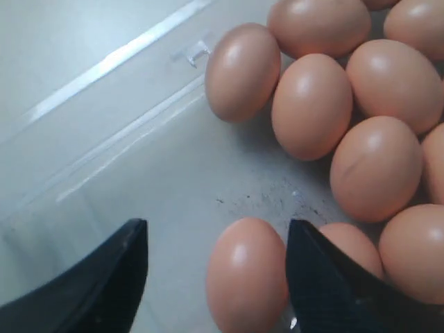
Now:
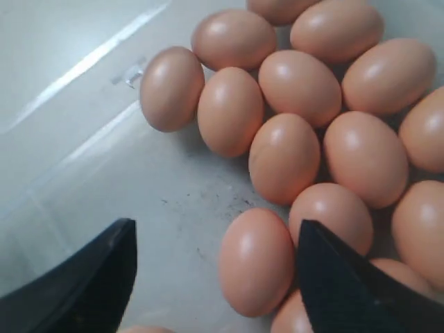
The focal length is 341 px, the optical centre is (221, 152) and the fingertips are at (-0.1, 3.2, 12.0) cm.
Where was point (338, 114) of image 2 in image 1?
[439, 121]
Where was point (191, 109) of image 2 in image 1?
[265, 98]
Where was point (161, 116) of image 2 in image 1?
[230, 103]
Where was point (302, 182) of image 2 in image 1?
[401, 201]
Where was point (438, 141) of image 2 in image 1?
out of view
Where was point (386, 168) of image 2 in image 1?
out of view
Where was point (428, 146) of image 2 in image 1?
out of view
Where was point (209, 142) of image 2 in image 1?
[284, 140]
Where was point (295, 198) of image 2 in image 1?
[390, 219]
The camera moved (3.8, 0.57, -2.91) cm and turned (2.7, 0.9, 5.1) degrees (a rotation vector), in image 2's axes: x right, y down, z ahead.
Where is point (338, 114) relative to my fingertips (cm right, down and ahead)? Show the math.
Match in image 1: (439, 121)
Lens distortion: small
Without the rotation = (439, 121) rotated by (-2.7, -0.9, -5.1) degrees = (428, 119)
Disparity in x = 428 - 338 = 90 px
Pixels from centre = 428 - 221 = 207 px
Depth = (focal length · move right - pixels from centre · move ahead) / disparity = (341 · 3.8 - 207 · (-2.91)) / 90 = (1295.8 - (-602.37)) / 90 = 1898.17 / 90 = 21.1 cm
Right of the camera = (x - centre x) · depth / focal length = (338 - 221) · 21.1 / 341 = 7.2 cm
Down from the camera = (y - centre y) · depth / focal length = (114 - 152) · 21.1 / 341 = -2.4 cm
From the fingertips = (right, down, depth) - fingertips = (7.2, -2.4, 21.1) - (-0.1, 3.2, 12.0) = (7.3, -5.6, 9.1) cm
Between the fingers? no
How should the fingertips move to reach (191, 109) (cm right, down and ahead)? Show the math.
Match in image 1: (265, 98)
Lens distortion: small
Without the rotation = (265, 98) rotated by (-2.7, -0.9, -5.1) degrees = (255, 111)
Disparity in x = 255 - 191 = 64 px
Pixels from centre = 255 - 221 = 34 px
Depth = (focal length · move right - pixels from centre · move ahead) / disparity = (341 · 3.8 - 34 · (-2.91)) / 64 = (1295.8 - (-98.94)) / 64 = 1394.74 / 64 = 21.8 cm
Right of the camera = (x - centre x) · depth / focal length = (191 - 221) · 21.8 / 341 = -1.9 cm
Down from the camera = (y - centre y) · depth / focal length = (109 - 152) · 21.8 / 341 = -2.7 cm
From the fingertips = (right, down, depth) - fingertips = (-1.9, -2.7, 21.8) - (-0.1, 3.2, 12.0) = (-1.8, -5.9, 9.8) cm
Between the fingers? no
